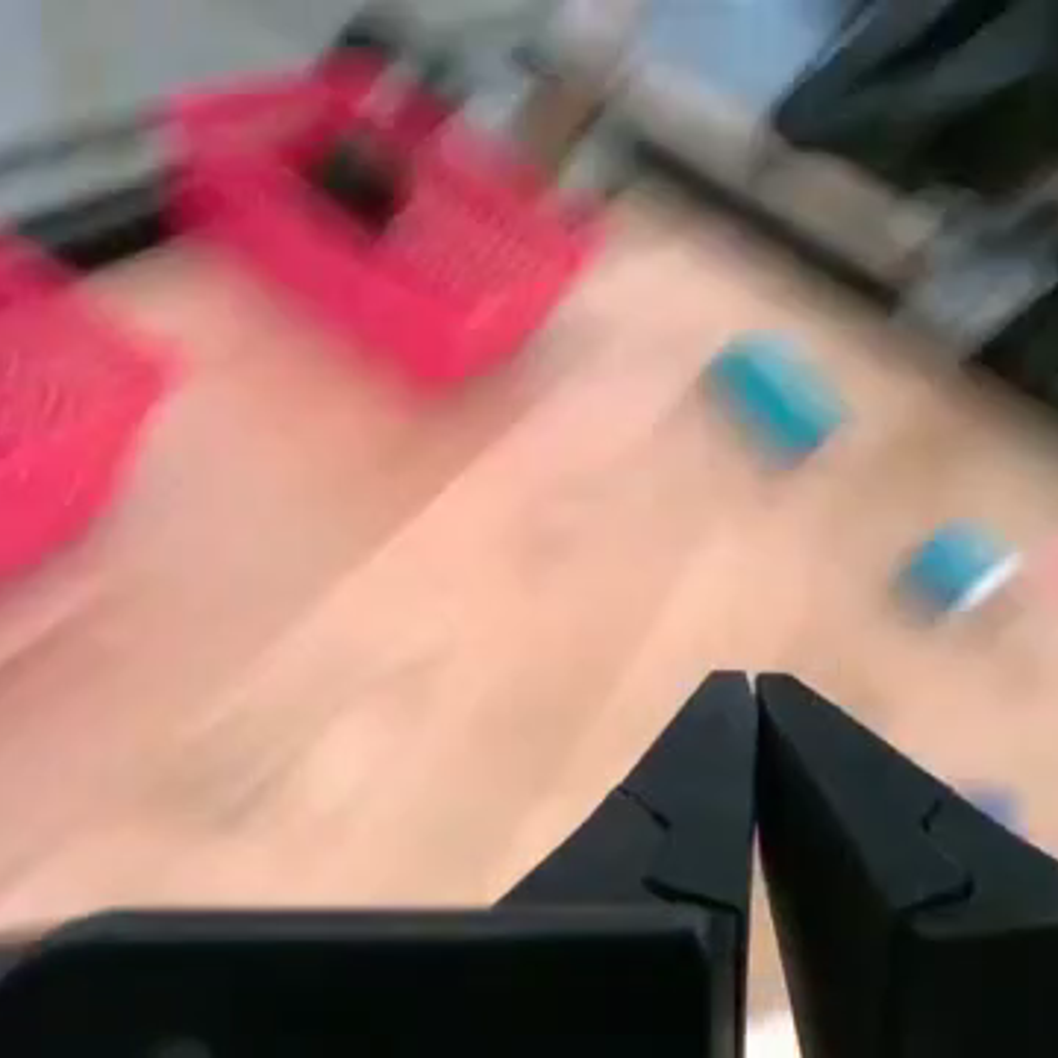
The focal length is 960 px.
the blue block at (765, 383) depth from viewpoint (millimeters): 458
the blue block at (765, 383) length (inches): 2.6
